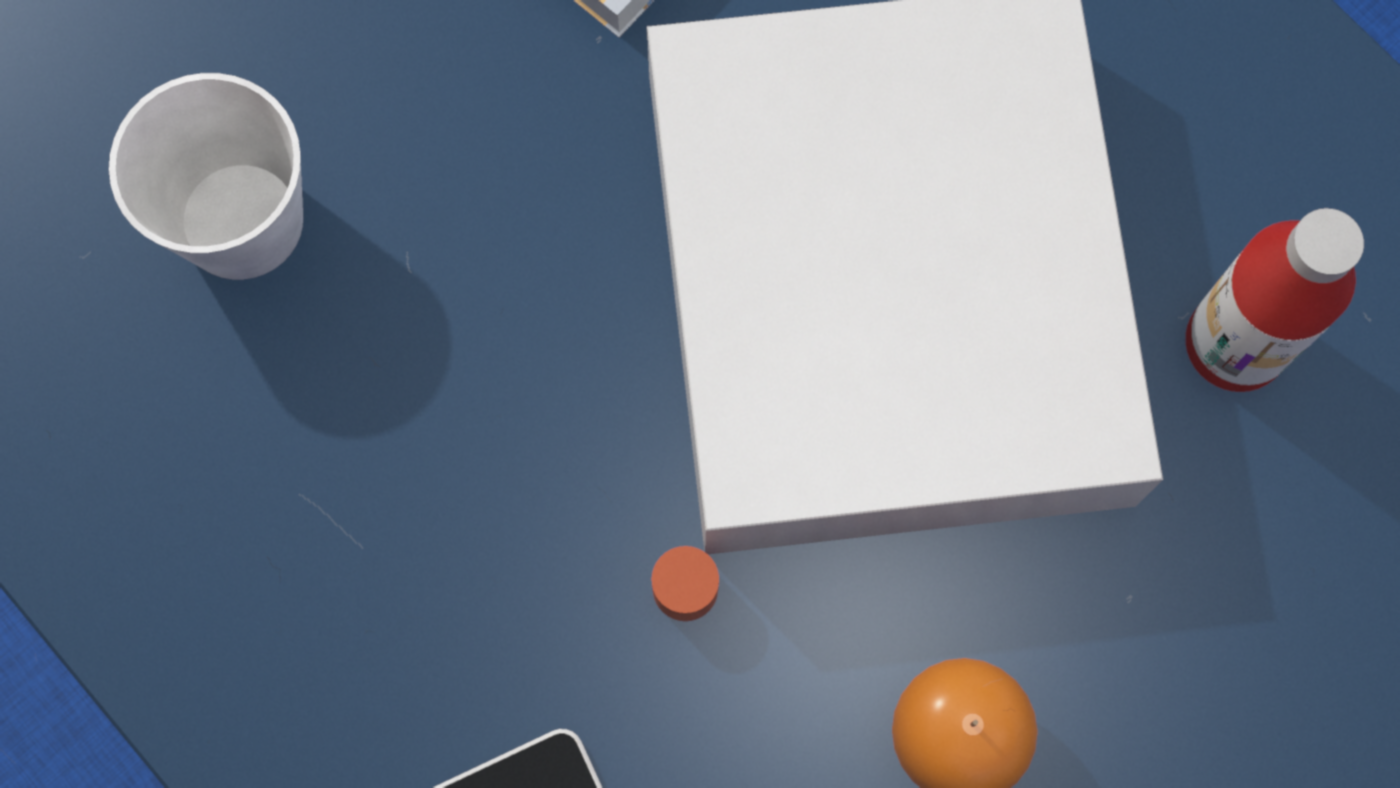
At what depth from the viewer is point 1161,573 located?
3.475 ft

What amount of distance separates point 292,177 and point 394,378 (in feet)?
0.398

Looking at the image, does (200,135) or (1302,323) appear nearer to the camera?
(1302,323)

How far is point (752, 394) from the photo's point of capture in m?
1.013

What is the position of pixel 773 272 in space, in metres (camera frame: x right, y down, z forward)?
(0.035, -0.058, 1.028)

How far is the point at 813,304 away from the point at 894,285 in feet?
0.131

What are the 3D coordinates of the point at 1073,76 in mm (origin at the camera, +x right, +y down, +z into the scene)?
(184, -156, 1053)

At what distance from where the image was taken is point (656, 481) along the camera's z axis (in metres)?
1.069

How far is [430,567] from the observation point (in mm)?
1058

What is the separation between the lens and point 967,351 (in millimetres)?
1018

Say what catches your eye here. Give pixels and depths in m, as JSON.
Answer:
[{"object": "cup", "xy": [211, 174], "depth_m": 1.104}, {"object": "cap", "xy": [685, 583], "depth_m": 1.028}]

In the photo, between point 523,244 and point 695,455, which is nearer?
point 695,455

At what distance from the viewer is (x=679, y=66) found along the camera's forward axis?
3.456 feet

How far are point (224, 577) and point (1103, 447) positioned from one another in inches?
17.00

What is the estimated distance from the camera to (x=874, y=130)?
1.046 meters

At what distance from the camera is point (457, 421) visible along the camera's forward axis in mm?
1077

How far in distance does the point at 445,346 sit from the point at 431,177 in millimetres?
91

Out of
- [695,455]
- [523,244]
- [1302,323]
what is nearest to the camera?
[1302,323]
